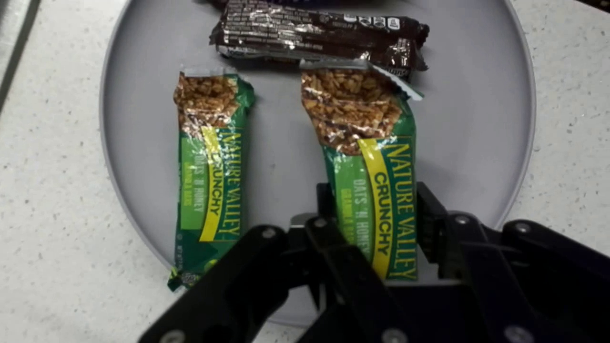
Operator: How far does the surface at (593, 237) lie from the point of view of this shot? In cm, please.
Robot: Close to 22.7 centimeters.
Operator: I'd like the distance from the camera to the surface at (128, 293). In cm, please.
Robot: Around 23.6 centimeters.
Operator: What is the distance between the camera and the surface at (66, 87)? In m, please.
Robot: It's 0.233 meters away.
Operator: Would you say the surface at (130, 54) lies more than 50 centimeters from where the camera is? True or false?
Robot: false
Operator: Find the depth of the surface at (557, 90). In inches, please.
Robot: Roughly 8.9 inches from the viewpoint.
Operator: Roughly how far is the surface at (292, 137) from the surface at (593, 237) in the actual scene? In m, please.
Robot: About 0.207 meters apart.
